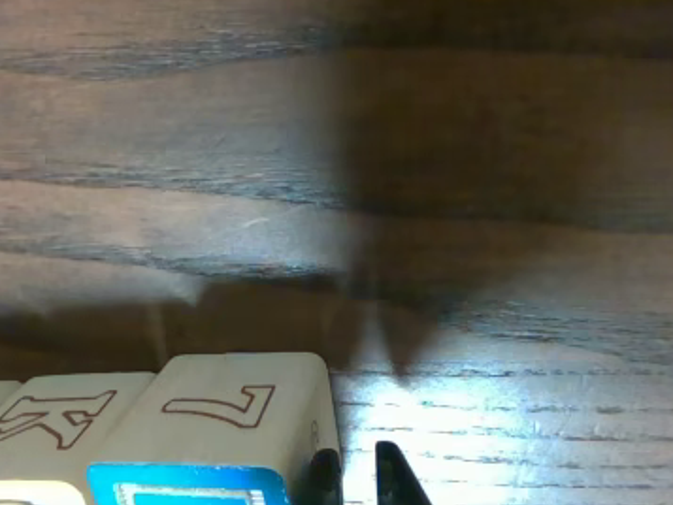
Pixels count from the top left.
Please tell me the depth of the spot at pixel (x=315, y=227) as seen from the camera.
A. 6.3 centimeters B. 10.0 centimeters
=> B
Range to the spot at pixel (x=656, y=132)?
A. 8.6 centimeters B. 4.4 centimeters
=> A
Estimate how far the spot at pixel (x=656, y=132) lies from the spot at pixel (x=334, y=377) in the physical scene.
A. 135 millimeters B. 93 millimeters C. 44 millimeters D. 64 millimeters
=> D
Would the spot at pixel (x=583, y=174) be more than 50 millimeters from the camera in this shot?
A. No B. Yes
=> B
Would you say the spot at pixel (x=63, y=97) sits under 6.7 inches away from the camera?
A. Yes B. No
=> A
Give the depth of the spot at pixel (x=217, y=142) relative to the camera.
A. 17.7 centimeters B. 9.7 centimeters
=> B
